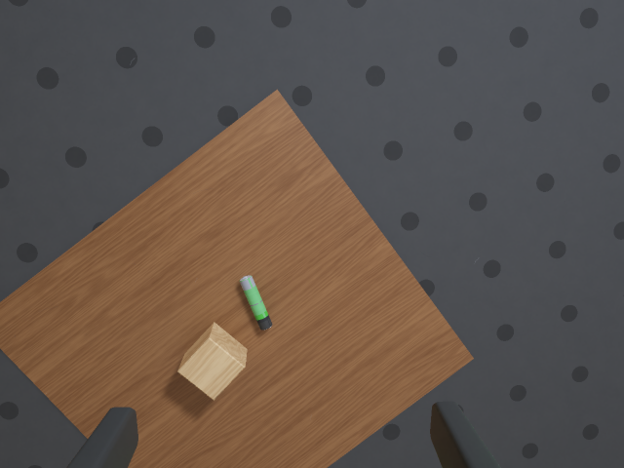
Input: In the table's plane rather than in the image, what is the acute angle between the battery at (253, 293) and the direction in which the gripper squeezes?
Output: Roughly 68 degrees
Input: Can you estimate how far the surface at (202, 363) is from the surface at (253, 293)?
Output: Roughly 6.4 centimetres
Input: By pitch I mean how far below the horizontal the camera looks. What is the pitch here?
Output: Roughly 79 degrees
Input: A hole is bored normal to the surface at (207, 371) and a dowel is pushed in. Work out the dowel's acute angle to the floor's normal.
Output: Roughly 0 degrees
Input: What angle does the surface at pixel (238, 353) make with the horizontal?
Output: Roughly 90 degrees
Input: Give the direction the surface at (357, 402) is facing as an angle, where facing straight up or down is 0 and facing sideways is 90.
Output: Roughly 0 degrees
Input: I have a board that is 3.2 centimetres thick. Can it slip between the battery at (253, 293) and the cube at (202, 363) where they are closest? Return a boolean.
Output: False
